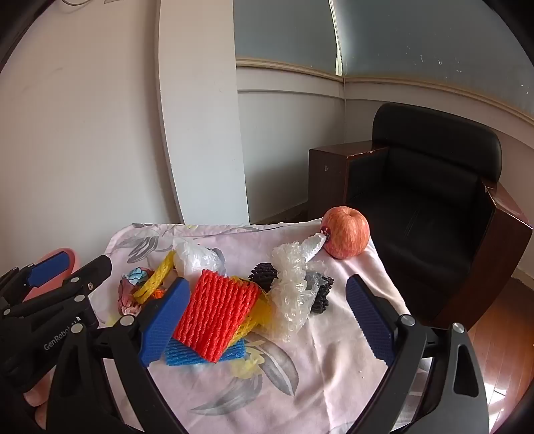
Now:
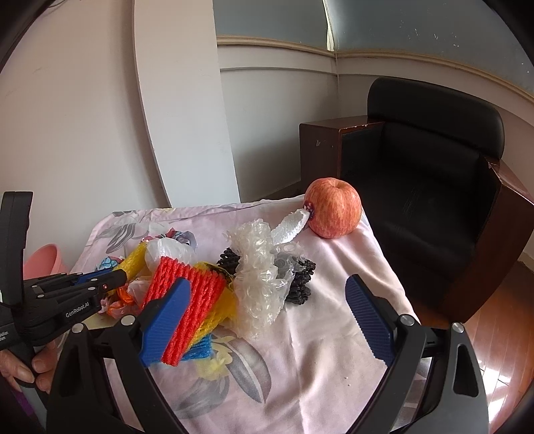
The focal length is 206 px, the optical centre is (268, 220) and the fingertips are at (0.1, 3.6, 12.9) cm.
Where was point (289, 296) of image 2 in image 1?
[314, 305]
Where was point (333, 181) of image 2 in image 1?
[347, 209]
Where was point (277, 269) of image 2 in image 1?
[306, 283]
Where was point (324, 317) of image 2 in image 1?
[340, 323]
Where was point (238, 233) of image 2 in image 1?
[280, 252]
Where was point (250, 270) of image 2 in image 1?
[287, 282]
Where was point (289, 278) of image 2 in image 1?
[316, 290]
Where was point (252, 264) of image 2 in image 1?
[289, 278]
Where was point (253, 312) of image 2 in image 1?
[289, 317]
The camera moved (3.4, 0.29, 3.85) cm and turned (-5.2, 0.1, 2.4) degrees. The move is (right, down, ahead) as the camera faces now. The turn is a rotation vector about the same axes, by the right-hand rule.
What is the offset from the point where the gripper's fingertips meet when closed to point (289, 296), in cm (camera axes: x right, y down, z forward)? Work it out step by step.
Match in image 1: (314, 305)
Lens distortion: too large to triangulate
Estimated depth ≈ 18.4 cm
Right of the camera ≈ 2.0 cm
Down from the camera ≈ 7.2 cm
Offset = (right, down, depth) − fingertips = (2.0, 7.2, 18.4) − (0.1, 3.6, 12.9) = (1.9, 3.6, 5.5) cm
If I closed now, would that point be between the fingertips? no
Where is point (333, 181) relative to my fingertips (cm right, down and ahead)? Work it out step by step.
Match in image 1: (347, 209)
Lens distortion: too large to triangulate
Estimated depth ≈ 26.8 cm
Right of the camera ≈ 8.9 cm
Down from the camera ≈ -5.3 cm
Offset = (right, down, depth) − fingertips = (8.9, -5.3, 26.8) − (0.1, 3.6, 12.9) = (8.8, -8.9, 13.9) cm
If I closed now, would that point be between the fingertips? no
